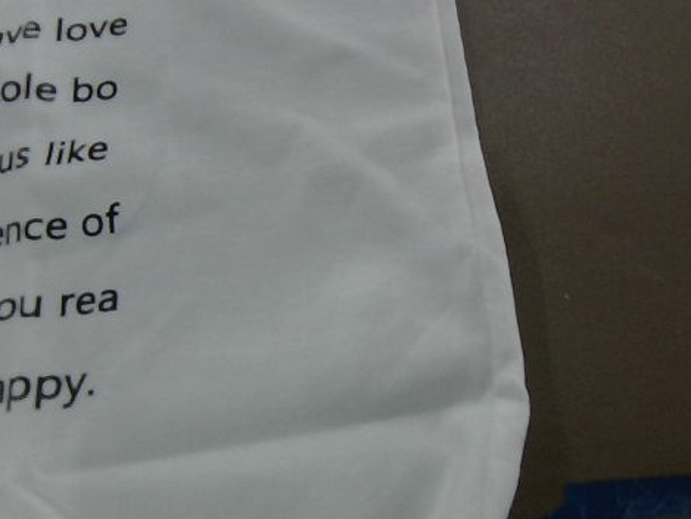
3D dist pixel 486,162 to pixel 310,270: 5.9 centimetres.
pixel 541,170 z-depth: 19.0 centimetres.
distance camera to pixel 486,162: 19.3 centimetres.
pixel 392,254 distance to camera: 18.5 centimetres.
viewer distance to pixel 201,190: 19.7 centimetres.
